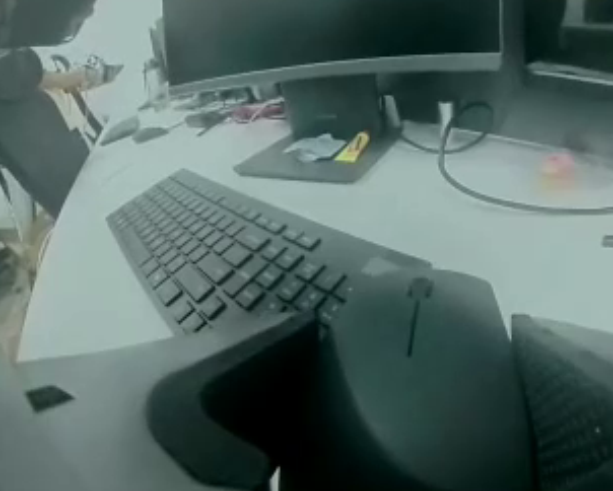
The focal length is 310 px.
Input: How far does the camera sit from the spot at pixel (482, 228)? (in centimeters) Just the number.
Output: 23.6
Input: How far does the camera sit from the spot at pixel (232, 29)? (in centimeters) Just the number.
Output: 38.1
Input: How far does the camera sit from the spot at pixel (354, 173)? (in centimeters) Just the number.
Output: 36.8
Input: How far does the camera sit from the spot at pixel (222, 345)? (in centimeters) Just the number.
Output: 9.2
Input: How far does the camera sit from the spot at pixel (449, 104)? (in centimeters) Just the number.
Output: 35.9
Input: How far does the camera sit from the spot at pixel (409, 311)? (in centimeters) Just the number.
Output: 11.3
